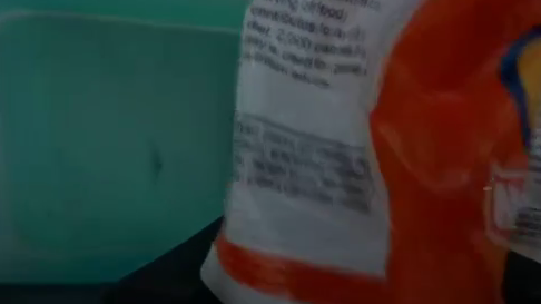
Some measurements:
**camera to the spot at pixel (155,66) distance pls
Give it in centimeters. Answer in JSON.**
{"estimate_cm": 16.8}

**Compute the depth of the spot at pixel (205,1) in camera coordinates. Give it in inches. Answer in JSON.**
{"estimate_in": 6.5}

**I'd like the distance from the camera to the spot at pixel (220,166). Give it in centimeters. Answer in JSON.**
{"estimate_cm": 18.7}

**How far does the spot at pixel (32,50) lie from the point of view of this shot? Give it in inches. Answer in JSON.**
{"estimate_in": 6.1}

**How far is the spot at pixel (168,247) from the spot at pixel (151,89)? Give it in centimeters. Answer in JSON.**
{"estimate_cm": 8.1}

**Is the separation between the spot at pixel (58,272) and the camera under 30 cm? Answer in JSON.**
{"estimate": true}

